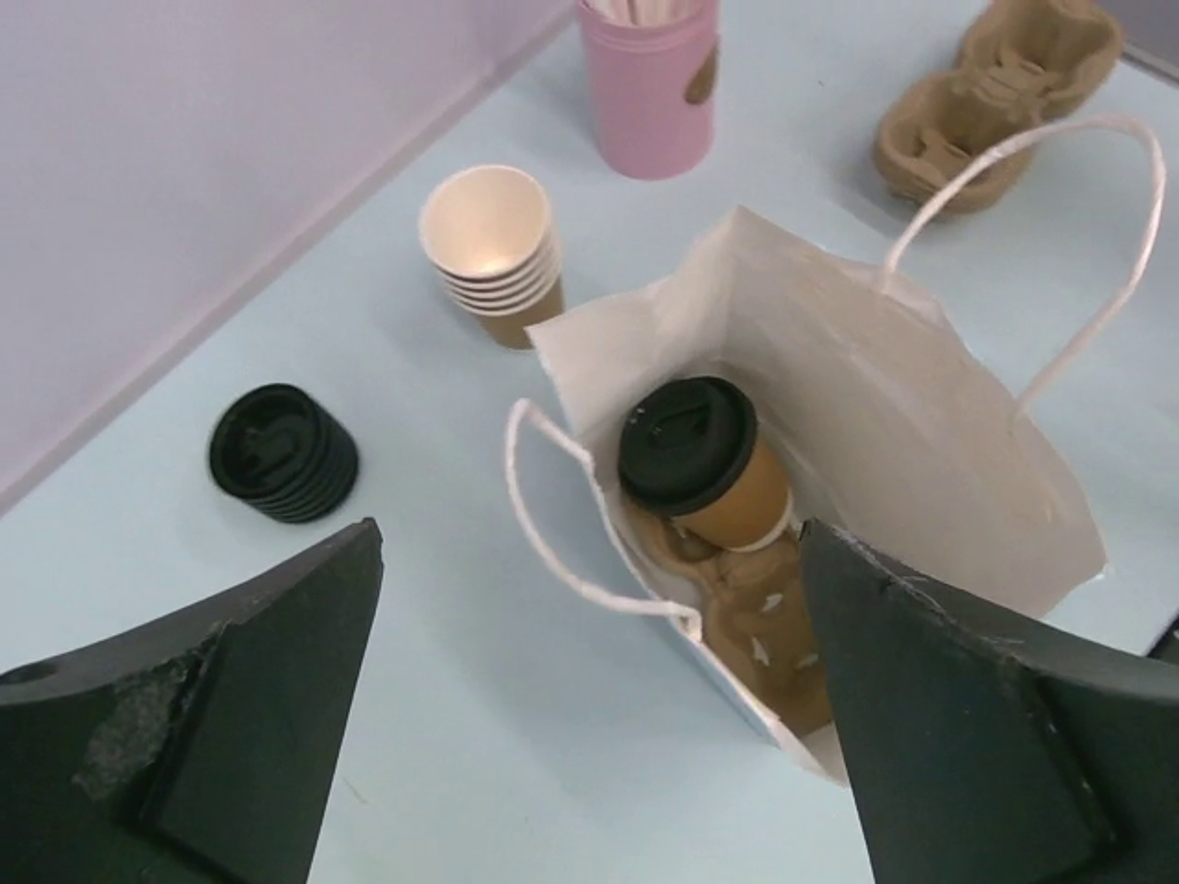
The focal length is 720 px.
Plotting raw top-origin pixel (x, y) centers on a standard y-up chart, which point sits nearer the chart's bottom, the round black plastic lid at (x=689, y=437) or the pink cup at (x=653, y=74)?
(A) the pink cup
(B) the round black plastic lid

(A) the pink cup

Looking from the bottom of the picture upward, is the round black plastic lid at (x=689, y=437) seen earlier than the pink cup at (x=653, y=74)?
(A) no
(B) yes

(B) yes

